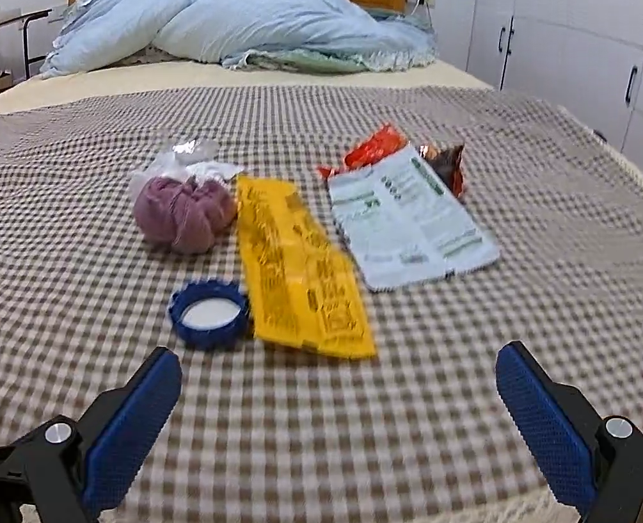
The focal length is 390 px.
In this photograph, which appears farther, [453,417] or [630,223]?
[630,223]

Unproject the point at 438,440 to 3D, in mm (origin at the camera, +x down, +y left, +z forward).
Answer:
(98, -62, 192)

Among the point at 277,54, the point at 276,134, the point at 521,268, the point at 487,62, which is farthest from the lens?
the point at 487,62

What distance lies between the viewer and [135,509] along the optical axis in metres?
0.149

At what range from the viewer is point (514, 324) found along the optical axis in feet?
0.855

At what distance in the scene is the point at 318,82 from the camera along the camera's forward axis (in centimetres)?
90.9

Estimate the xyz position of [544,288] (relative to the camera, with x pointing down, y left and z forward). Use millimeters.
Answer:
(25, -186, 293)

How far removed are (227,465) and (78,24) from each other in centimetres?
186.9

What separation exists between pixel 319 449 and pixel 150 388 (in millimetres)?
122

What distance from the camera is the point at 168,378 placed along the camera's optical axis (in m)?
0.104

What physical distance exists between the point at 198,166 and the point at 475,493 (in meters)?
0.404

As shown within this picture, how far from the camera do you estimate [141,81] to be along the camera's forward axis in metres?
0.944

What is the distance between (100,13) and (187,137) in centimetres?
133.5

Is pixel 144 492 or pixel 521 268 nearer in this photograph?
pixel 144 492

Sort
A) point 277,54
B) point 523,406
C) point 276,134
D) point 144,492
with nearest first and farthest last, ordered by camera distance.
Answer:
point 523,406 → point 144,492 → point 276,134 → point 277,54

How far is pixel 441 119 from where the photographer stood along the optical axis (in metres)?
0.650

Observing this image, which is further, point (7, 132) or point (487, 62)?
point (487, 62)

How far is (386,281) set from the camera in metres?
0.301

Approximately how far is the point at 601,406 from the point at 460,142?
0.468 metres

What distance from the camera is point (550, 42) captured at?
3.914 ft

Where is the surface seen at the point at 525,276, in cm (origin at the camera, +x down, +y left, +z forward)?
(1.5, -17.5, 30.8)

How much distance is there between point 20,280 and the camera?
267 millimetres

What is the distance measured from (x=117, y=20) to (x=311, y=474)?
1.622 metres
